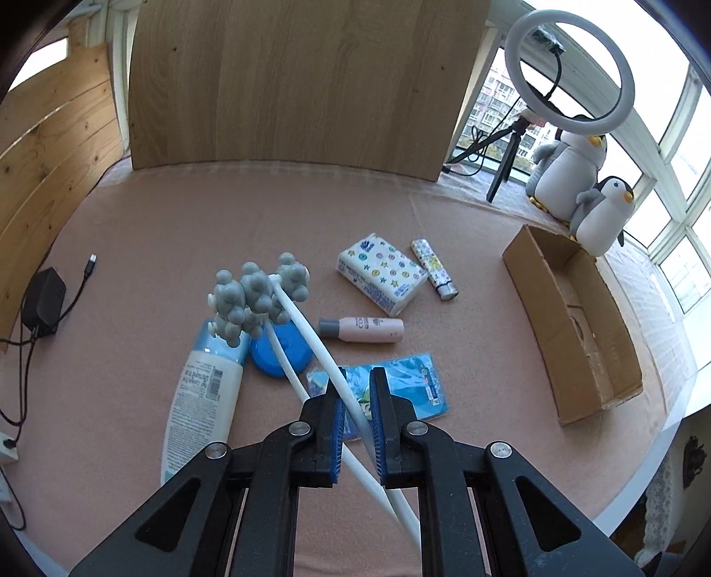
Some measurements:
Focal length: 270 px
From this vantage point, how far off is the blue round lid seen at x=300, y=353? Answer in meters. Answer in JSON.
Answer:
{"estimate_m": 0.205}
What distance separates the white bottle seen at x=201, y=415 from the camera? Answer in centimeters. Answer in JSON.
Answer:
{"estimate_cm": 14.8}
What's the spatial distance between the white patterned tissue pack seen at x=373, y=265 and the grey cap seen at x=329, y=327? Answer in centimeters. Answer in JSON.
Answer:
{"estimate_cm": 7.2}
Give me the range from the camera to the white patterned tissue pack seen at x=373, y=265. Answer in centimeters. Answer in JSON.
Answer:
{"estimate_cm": 25.0}
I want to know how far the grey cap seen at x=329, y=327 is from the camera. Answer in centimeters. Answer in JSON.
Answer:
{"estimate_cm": 22.2}
